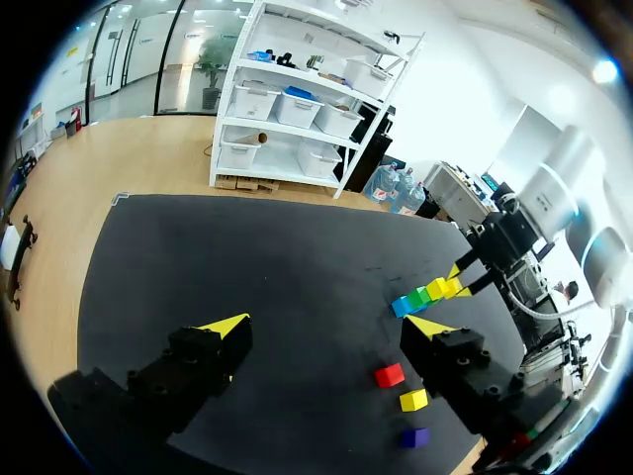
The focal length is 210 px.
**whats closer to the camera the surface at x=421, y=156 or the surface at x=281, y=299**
The surface at x=281, y=299

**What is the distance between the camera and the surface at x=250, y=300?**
10.8 inches

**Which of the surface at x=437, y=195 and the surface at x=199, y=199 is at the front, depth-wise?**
The surface at x=199, y=199

